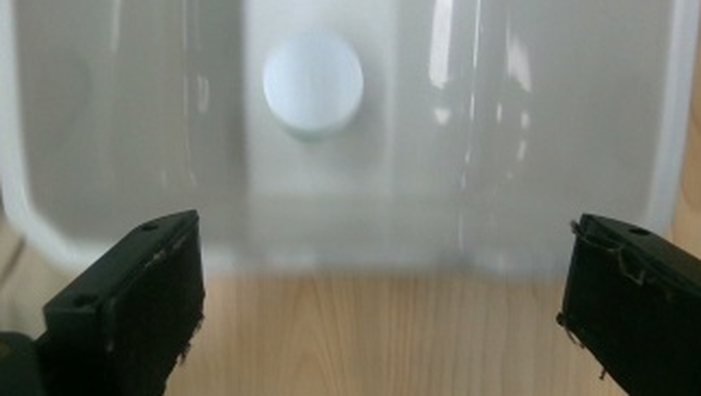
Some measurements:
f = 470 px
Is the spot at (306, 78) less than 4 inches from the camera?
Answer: no
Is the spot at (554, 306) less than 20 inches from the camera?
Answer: yes
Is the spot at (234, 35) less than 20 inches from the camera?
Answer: yes
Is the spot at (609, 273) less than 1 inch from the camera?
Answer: no
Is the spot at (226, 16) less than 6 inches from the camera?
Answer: no
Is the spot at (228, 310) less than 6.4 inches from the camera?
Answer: no
